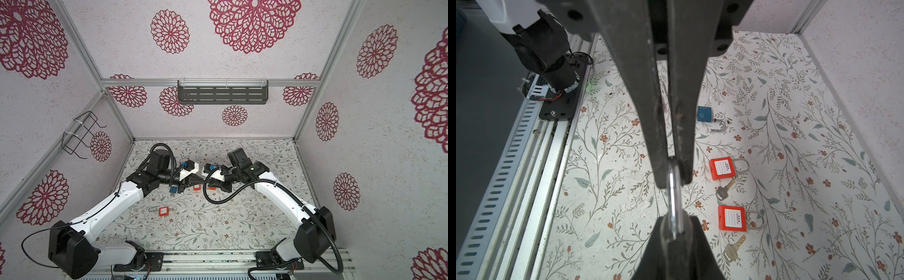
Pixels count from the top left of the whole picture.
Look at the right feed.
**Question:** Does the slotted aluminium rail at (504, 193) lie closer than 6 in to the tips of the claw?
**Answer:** No

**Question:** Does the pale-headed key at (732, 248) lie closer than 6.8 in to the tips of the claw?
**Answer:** No

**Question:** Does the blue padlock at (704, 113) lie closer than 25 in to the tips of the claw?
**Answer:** Yes

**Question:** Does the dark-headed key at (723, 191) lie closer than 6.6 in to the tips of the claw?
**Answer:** No

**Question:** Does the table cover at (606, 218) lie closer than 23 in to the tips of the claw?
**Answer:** Yes

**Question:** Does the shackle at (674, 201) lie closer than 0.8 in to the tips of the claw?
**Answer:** No

